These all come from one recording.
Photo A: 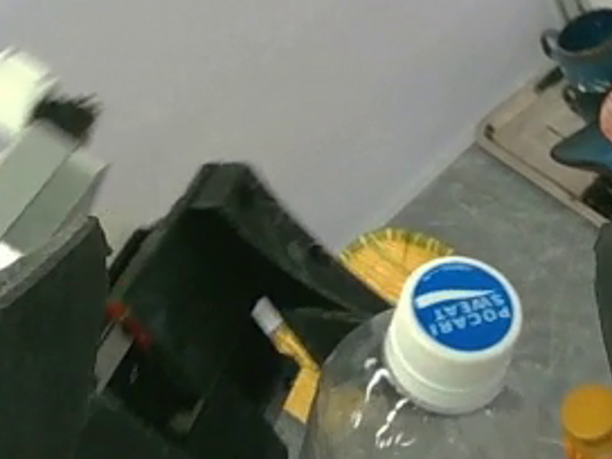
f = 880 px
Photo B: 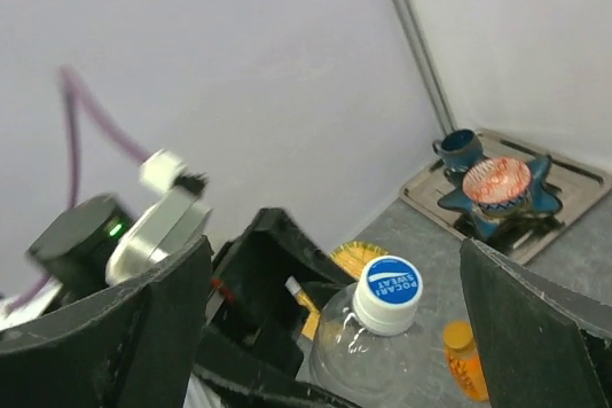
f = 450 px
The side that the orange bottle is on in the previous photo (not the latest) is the right.
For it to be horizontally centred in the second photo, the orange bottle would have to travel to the left.
